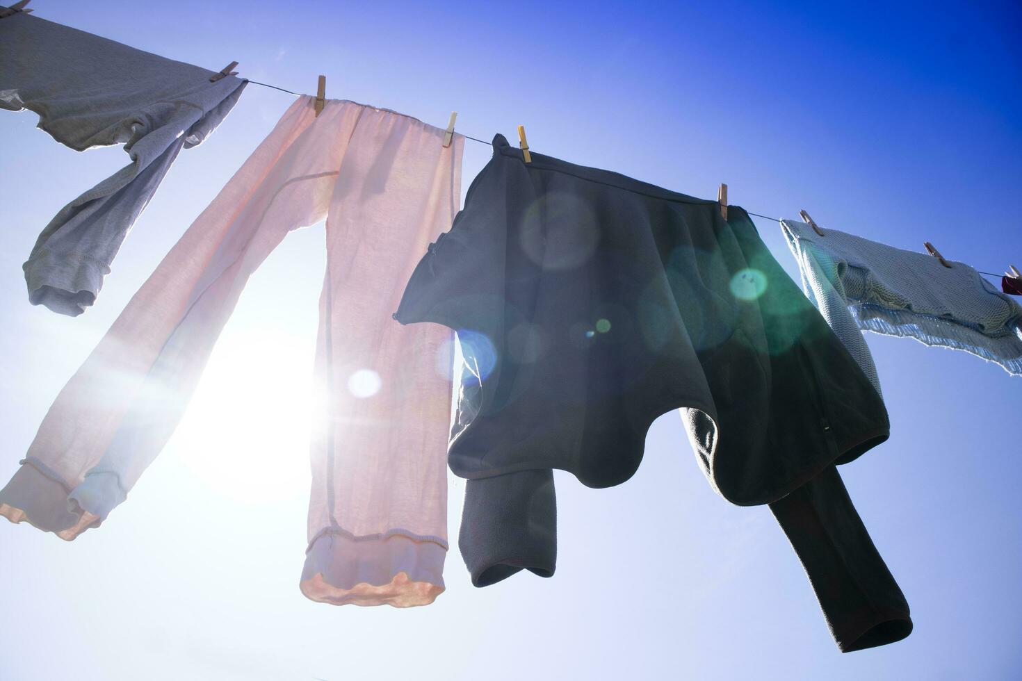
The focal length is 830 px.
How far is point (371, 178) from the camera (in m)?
1.383
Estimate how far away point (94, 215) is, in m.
1.201
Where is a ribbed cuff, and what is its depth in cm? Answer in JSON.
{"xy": [374, 569], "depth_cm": 95.1}
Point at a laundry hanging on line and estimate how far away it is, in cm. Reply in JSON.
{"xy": [633, 356], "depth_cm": 99.3}
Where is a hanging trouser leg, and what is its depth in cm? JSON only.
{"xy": [383, 374], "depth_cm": 111.1}
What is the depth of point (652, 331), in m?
1.008
